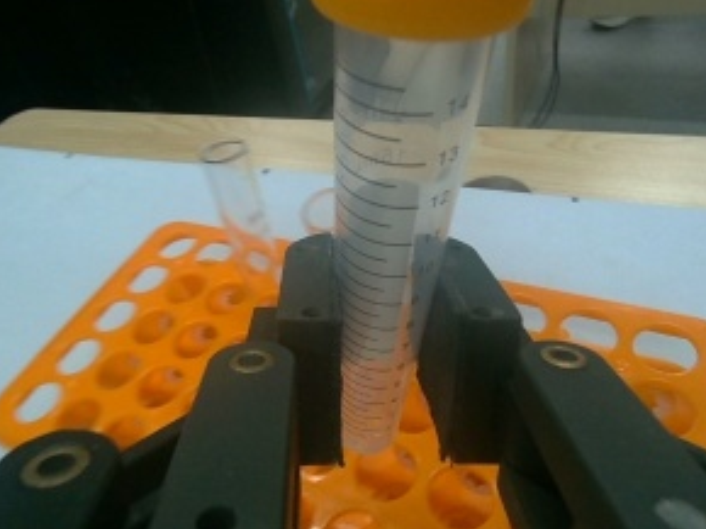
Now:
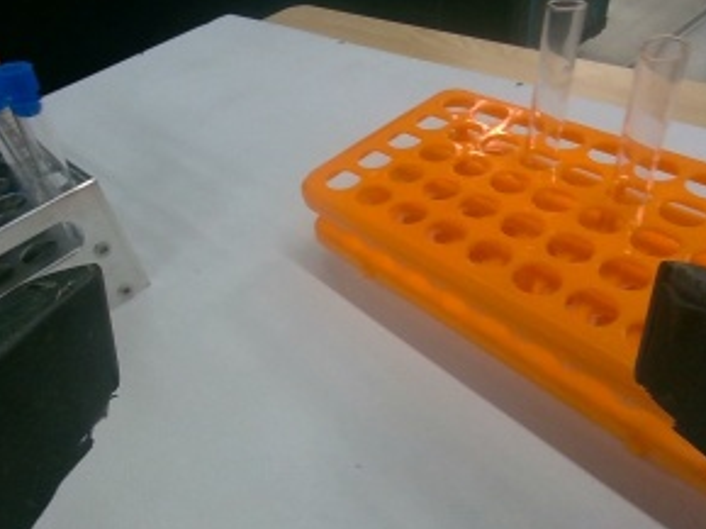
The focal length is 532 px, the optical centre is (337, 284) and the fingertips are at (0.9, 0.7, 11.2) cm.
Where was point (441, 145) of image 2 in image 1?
[162, 313]
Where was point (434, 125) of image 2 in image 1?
[151, 282]
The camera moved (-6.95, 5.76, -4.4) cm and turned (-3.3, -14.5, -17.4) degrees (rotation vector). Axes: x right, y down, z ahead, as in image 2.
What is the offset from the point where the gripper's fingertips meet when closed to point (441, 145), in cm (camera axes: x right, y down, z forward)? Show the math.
Same point in image 1: (162, 313)
Lens distortion: small
Corrected for the turn = (162, 313) rotated by (3.3, 14.5, 17.4) degrees = (304, 251)
Disparity in x = 304 − 441 = -137 px
Pixels from centre = 304 − 337 = -33 px
Depth = (focal length × move right − pixels from centre × move ahead) / disparity = (532 × (-6.95) − (-33) × (-4.4)) / (-137) = (-3697.4 − 145.2) / (-137) = -3842.6 / (-137) = 28.0 cm
Right of the camera = (x − centre x) × depth / focal length = (441 − 337) × 28.0 / 532 = 5.5 cm
Down from the camera = (y − centre y) × depth / focal length = (145 − 284) × 28.0 / 532 = -7.3 cm
From the fingertips = (right, down, depth) − fingertips = (5.5, -7.3, 28.0) − (0.9, 0.7, 11.2) = (4.6, -8.0, 16.8) cm
Between the fingers? no
